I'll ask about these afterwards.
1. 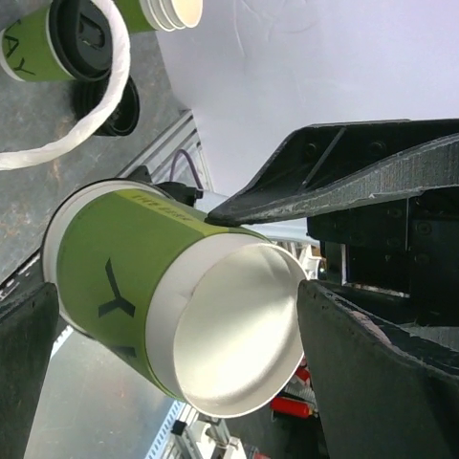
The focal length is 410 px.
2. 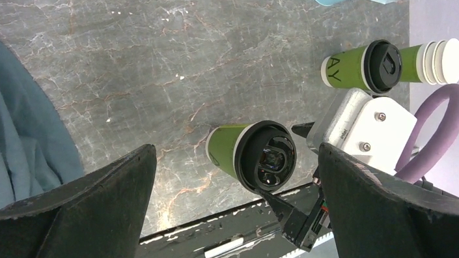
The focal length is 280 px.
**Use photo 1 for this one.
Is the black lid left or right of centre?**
left

